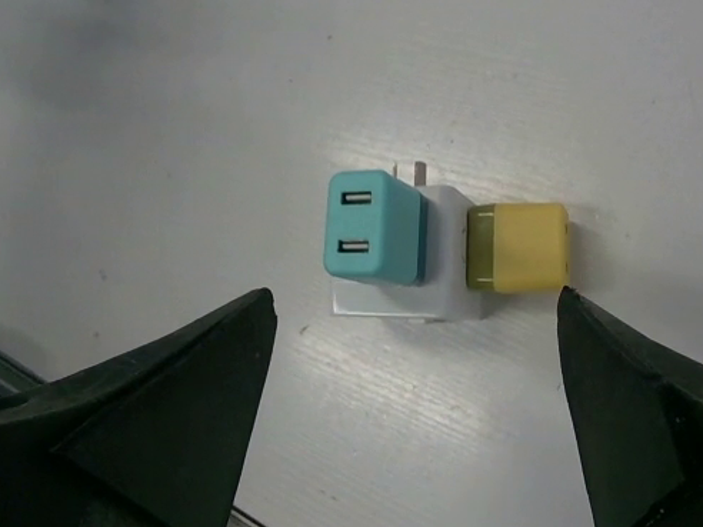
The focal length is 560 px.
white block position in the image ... x=447, y=302
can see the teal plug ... Yes.
